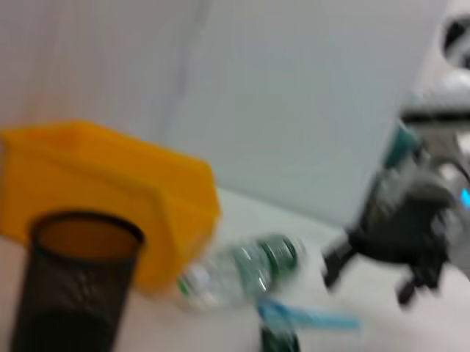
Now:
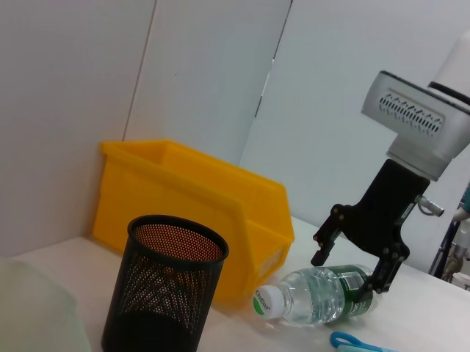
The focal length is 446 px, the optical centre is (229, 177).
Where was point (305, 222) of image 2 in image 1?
[233, 194]
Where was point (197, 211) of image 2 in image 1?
[113, 197]
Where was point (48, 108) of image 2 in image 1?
out of view
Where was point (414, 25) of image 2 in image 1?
out of view
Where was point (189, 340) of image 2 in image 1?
[109, 334]
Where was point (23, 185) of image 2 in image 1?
out of view
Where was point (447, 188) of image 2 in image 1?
[364, 150]
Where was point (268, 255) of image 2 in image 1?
[192, 234]
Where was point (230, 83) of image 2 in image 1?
[145, 55]
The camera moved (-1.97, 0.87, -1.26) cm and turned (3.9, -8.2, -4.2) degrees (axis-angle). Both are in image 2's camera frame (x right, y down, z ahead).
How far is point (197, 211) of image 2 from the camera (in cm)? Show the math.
Same point in image 1: (113, 197)
Lens distortion: small
With the camera's turn undone = (113, 197) rotated by (-3.9, 8.2, 4.2) degrees = (177, 221)
Shift in x = 177 − 197 = -20 px
Pixels from centre = 177 − 229 = -52 px
Depth = (focal length × move right − pixels from centre × move ahead) / shift = (446 × (-1.97) − (-52) × (-1.26)) / (-20) = (-878.62 − 65.52) / (-20) = -944.14 / (-20) = 47.2 cm
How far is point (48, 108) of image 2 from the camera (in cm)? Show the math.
Same point in image 1: out of view, so can't triangulate
Depth by eye ≈ 42.6 cm
